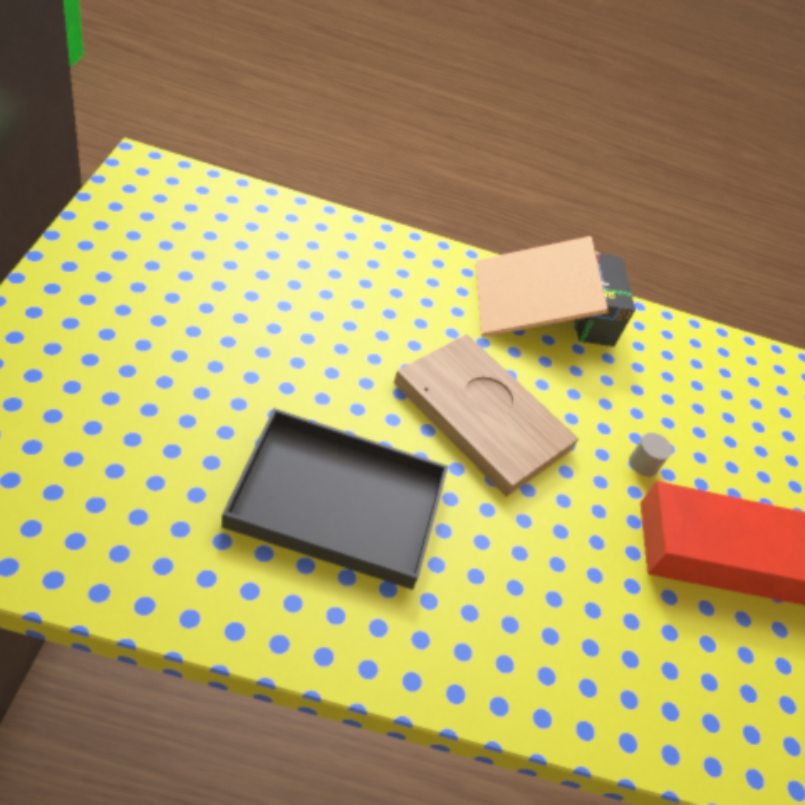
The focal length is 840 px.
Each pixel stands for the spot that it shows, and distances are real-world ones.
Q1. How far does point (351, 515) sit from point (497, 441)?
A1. Roughly 150 mm.

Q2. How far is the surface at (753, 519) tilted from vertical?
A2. Roughly 90 deg.

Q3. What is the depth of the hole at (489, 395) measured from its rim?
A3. Roughly 4 mm.

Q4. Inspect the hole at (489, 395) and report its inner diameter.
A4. Roughly 47 mm.

